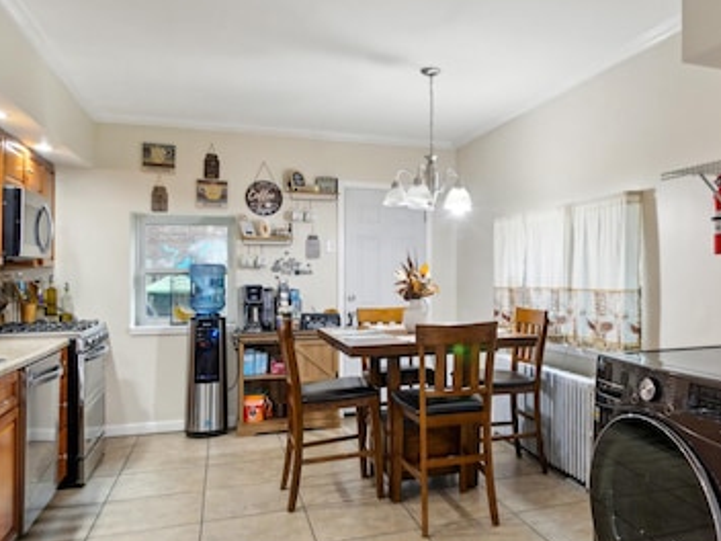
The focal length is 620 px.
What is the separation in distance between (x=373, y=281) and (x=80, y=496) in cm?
279

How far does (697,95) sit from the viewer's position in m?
2.67

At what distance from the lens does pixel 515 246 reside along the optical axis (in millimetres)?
4367

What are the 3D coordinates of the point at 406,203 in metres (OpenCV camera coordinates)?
(0.29, -0.40, 3.71)

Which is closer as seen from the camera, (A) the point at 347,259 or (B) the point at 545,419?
(B) the point at 545,419

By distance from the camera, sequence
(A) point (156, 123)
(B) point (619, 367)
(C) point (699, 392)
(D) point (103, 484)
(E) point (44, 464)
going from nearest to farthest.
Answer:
(C) point (699, 392)
(B) point (619, 367)
(E) point (44, 464)
(D) point (103, 484)
(A) point (156, 123)

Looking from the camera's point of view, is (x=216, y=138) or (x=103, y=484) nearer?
(x=103, y=484)

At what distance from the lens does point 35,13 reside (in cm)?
327

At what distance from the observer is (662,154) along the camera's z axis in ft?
9.56

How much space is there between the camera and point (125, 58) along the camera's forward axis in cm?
386

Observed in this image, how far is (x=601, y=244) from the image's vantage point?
3.31 metres

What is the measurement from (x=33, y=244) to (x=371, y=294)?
259 cm

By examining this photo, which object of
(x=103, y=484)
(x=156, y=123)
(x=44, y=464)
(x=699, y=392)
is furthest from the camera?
(x=156, y=123)

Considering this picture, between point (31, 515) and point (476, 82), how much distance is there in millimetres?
3317

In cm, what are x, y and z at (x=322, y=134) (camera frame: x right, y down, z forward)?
(-29, -117, 548)

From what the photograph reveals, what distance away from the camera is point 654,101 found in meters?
2.98

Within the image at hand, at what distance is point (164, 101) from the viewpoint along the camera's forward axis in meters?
4.72

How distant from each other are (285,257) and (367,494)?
8.18 ft

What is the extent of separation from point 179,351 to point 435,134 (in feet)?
9.08

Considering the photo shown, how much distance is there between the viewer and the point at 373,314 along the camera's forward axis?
178 inches

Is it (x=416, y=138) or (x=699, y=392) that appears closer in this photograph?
(x=699, y=392)

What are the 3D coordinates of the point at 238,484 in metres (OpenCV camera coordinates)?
(-0.68, 1.25, 3.78)

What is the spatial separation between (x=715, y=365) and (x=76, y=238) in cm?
469
